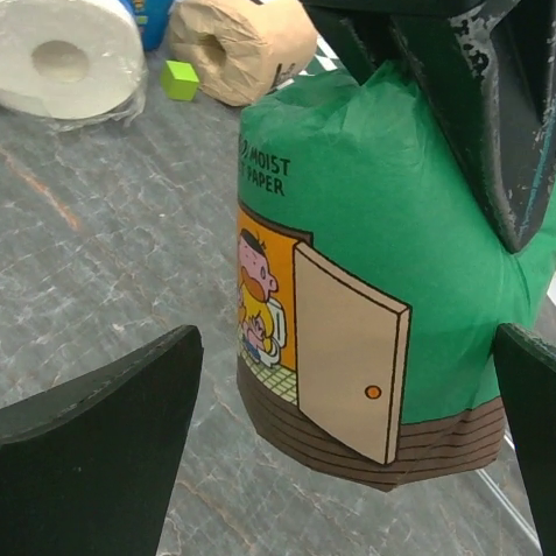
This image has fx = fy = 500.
(1) How long is a straight line from the fingertips to the roll at (243, 37)?
A: 79.0 cm
B: 39.7 cm
Solution: B
(2) Horizontally speaking, is the small green block right of the tool tip?
A: Yes
B: No
Solution: B
(3) Measured only along the gripper's pointing direction, how far away from the fingertips is the small green block?
A: 65.9 cm
B: 35.3 cm
Solution: B
